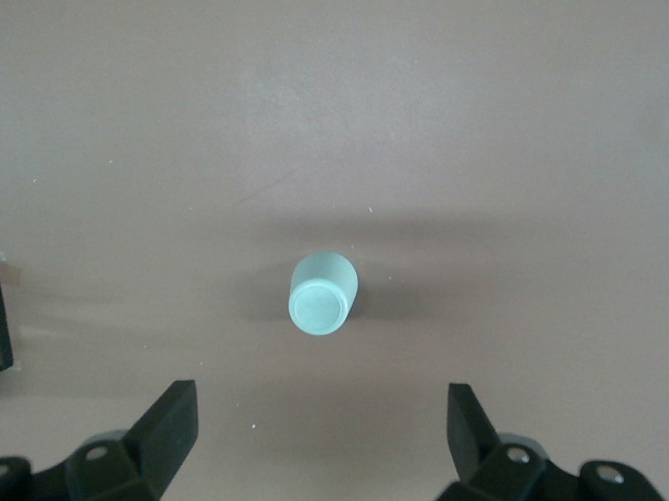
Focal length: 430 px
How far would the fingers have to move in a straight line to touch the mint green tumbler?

24.8cm

